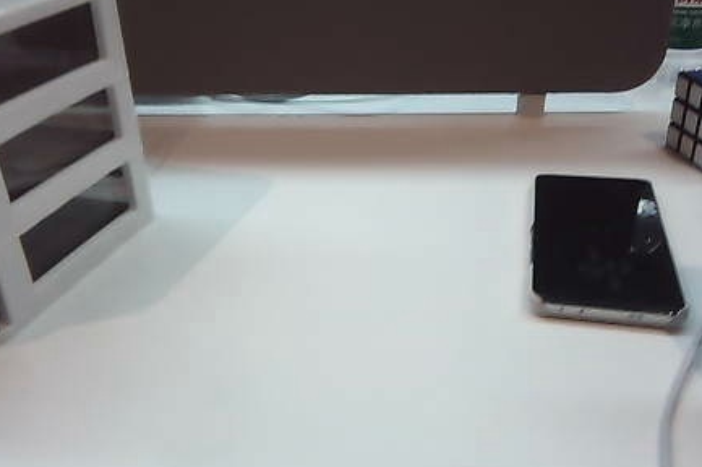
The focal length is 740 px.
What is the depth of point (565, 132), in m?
0.61
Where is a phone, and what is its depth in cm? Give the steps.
Pixel: (602, 260)
Endpoints: (533, 247), (670, 253)
Apparent size = √((670 - 533)² + (253 - 247)²) = 137 px
Actual size ≈ 7.6 cm
Distance = focal length · actual size / apparent size = 740 · 7.6 / 137 = 41.1 cm
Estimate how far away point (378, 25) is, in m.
0.61
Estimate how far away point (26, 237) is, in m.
0.41
